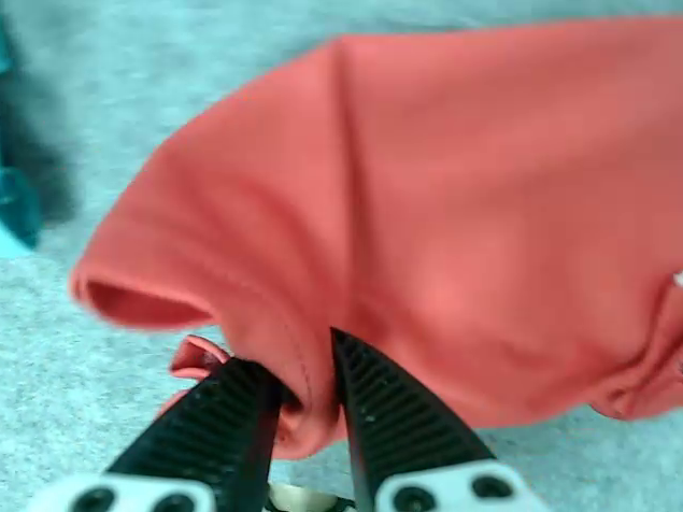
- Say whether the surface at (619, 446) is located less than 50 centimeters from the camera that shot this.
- Yes.
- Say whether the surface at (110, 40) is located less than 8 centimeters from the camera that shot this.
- No.
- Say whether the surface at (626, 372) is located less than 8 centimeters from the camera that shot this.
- No.
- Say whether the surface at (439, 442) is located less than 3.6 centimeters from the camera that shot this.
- No.
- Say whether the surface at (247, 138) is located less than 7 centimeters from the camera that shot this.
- No.
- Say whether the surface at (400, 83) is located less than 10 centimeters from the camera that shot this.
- No.
